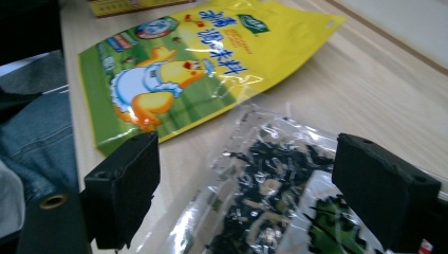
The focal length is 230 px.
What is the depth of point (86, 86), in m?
0.189
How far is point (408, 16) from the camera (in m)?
0.180
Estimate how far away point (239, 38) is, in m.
0.200
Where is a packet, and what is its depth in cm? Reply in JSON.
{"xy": [168, 72], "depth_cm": 17.7}
